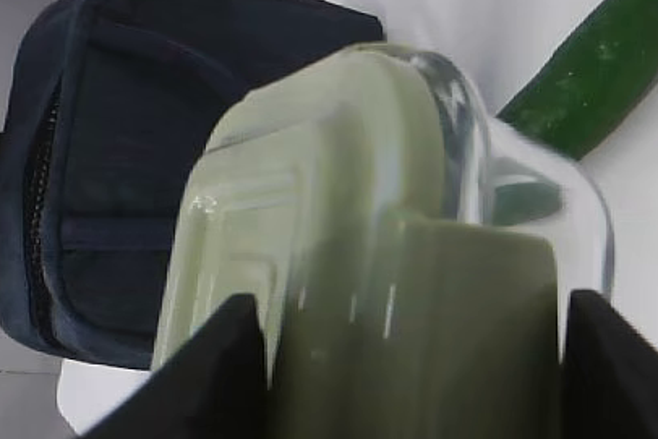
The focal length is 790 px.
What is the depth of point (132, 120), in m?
0.407
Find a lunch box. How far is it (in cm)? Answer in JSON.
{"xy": [383, 357], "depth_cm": 10.4}
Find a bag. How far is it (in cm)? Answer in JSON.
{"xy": [140, 130], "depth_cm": 40.8}
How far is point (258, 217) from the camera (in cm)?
14.2
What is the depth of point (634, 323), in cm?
34.9
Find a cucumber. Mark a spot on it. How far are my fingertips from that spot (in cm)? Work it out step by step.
Where the fingertips would meet: pixel (409, 346), depth ≈ 12.1 cm
Cucumber: pixel (600, 63), depth ≈ 34.1 cm
Ahead = object depth - fingertip depth = 34.1 - 12.1 = 22.0 cm
Right of the fingertips ≈ 8.0 cm
Down from the fingertips ≈ -7.5 cm
Total distance = √(ahead² + right² + down²) = √(22.0² + 8.0² + (-7.5)²) = 24.6 cm
